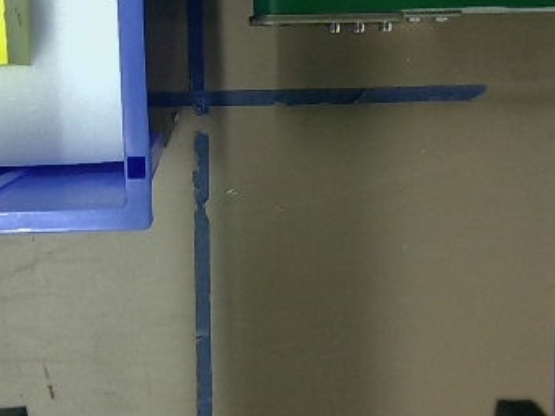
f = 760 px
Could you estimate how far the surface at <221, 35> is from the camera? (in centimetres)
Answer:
47.3 cm
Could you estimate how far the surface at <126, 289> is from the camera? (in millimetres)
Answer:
497 mm
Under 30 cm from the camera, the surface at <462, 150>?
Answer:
no
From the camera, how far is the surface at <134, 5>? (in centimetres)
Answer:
33.3 cm
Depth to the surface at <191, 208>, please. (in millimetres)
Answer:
491 mm
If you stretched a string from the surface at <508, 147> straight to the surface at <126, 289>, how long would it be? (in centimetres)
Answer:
26.5 cm
